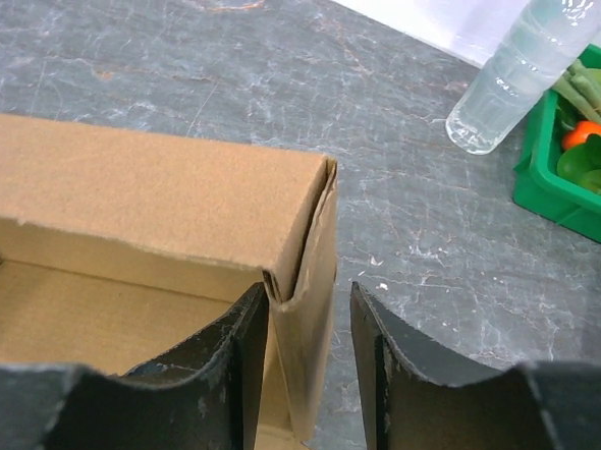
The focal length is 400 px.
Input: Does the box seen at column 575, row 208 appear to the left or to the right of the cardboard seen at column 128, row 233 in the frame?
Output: Right
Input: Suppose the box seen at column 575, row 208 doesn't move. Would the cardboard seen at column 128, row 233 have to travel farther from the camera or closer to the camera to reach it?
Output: Farther
